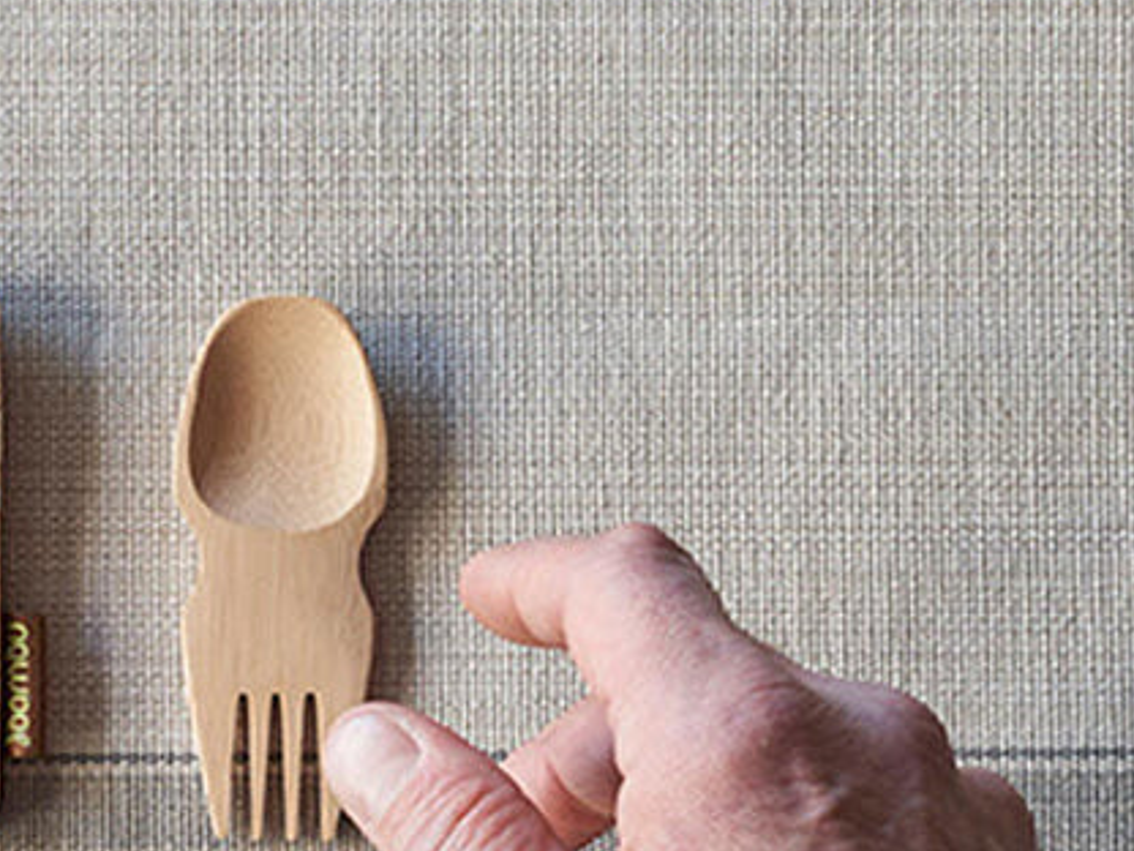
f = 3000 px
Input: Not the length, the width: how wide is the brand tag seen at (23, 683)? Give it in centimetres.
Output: 0.7 centimetres
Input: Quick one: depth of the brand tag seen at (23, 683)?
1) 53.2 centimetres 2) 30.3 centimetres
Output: 1
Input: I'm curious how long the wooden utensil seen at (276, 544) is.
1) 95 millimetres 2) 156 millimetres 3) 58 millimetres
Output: 1
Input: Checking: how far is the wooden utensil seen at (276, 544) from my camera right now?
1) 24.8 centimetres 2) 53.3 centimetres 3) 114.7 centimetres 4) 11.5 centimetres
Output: 2
